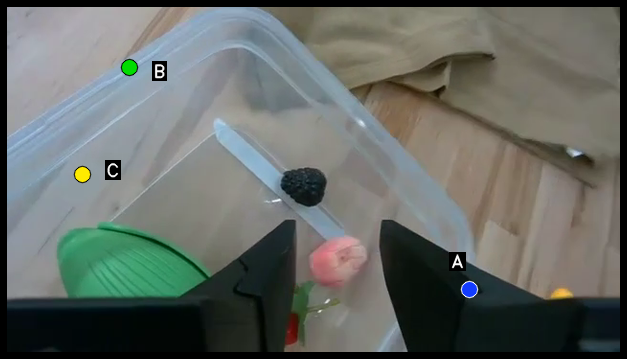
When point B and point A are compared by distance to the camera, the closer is point A.
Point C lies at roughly 17 centimeters from the camera.
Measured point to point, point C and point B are 7 centimeters apart.
